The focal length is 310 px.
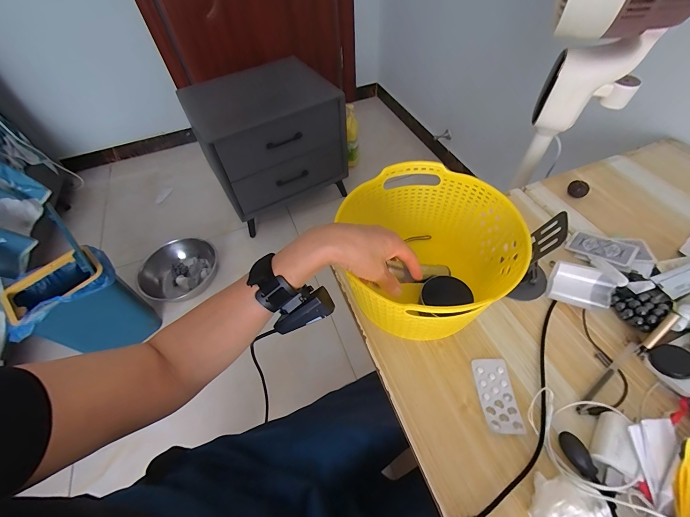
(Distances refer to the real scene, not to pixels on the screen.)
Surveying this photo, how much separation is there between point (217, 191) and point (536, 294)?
4.431 feet

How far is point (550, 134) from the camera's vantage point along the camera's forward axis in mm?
645

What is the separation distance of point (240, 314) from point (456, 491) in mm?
300

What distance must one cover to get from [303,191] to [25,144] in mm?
1108

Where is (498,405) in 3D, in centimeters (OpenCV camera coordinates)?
(18.7, 18.0, 37.9)

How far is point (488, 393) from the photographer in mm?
388

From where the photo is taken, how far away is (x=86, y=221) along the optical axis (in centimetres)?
135.5

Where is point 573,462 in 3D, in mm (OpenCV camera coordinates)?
(245, 219, 332)

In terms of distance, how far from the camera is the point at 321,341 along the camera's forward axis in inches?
35.64

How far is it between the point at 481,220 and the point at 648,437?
0.982ft

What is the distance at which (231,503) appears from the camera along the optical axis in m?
0.377

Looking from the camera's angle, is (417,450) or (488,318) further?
(488,318)

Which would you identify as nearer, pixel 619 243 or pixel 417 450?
pixel 417 450

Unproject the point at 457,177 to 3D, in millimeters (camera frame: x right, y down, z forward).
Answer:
(163, -118, 451)

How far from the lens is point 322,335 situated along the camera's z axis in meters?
0.906

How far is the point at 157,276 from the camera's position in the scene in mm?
1108

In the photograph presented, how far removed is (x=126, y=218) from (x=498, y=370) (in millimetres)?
1522

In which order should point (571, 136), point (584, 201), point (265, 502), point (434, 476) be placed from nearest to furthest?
point (434, 476) → point (265, 502) → point (584, 201) → point (571, 136)

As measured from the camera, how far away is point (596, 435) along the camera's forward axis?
0.345 m

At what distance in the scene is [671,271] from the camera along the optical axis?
437 millimetres

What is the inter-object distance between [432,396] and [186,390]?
286 mm

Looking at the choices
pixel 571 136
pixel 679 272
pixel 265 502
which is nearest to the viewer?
pixel 265 502

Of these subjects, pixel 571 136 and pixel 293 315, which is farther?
pixel 571 136
